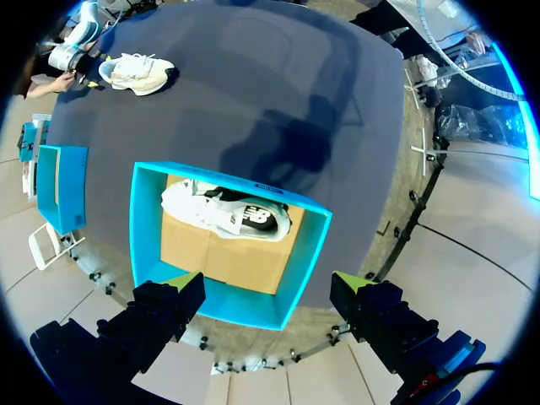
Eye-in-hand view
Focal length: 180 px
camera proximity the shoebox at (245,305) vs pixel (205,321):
The shoebox at (245,305).
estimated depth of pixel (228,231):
332 mm.
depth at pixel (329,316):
1494 mm.
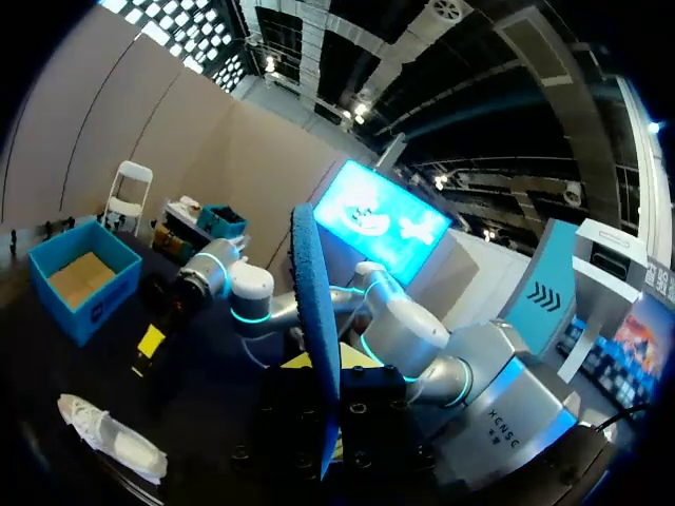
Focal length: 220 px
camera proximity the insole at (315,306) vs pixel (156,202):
The insole at (315,306).
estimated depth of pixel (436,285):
2438 mm.
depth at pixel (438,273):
2393 mm.
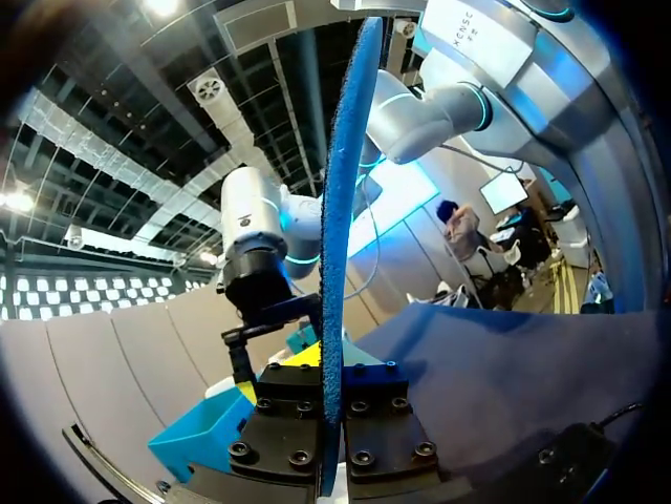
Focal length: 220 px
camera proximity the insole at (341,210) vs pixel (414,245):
The insole at (341,210).
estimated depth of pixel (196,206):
5641 mm.
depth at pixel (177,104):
3202 mm.
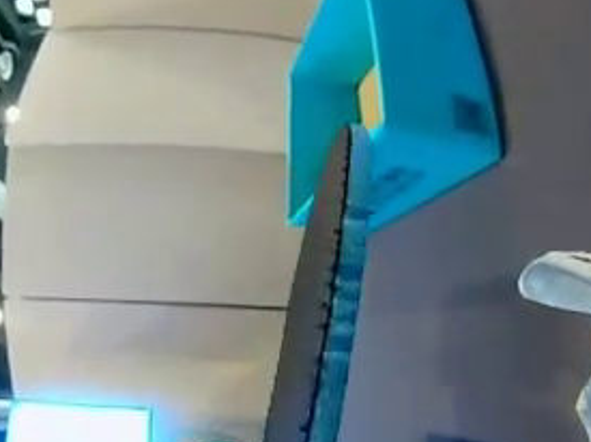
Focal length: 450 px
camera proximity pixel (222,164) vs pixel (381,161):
Pixel (381,161).
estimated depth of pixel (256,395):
1909 mm.
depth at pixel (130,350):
1804 mm.
